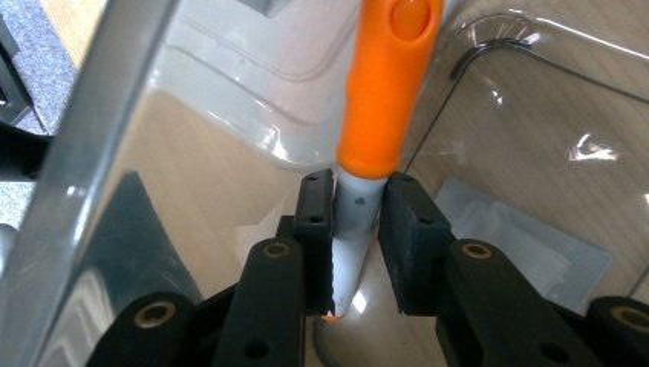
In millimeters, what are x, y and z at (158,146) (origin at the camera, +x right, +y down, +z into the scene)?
(-94, -21, 188)

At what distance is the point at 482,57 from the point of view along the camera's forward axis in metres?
0.14

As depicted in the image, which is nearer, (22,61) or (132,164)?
(132,164)

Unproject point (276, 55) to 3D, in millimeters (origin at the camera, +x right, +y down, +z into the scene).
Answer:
(-23, -62, 161)

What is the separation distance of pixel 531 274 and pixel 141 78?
21.8 cm

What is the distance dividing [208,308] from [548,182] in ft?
0.46

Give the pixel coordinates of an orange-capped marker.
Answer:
(388, 84)

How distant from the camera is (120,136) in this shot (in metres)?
0.19

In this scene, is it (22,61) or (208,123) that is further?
(22,61)

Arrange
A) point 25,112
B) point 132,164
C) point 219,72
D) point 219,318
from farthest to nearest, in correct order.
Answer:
point 25,112
point 132,164
point 219,72
point 219,318

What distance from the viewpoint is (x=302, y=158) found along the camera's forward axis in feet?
0.52

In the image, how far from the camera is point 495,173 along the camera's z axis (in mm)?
143

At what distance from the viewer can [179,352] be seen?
5.1cm

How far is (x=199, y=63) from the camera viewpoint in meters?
0.17

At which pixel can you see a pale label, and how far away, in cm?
(521,237), 14.2 cm

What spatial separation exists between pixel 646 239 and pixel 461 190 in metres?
0.07

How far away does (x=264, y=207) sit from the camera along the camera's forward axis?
173 millimetres

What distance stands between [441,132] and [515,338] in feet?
0.37

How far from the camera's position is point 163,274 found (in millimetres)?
190
